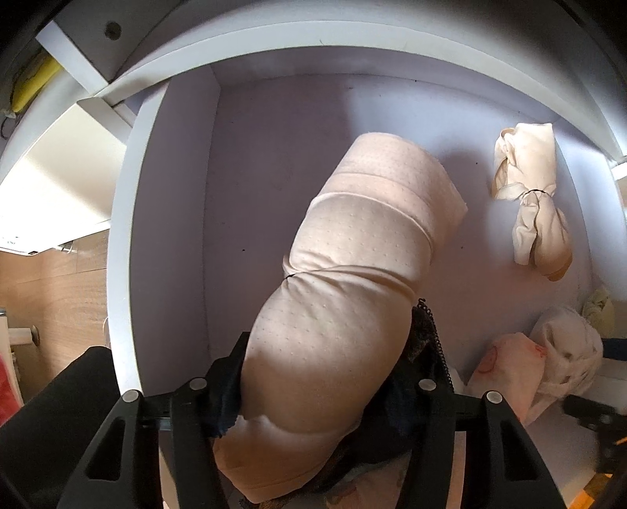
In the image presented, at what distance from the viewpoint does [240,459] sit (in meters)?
0.08

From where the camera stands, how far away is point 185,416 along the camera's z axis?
5.8 cm

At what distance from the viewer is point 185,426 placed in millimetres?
53

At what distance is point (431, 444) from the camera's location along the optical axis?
0.05 m

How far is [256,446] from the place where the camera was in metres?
0.08

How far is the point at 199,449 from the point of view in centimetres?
4.7
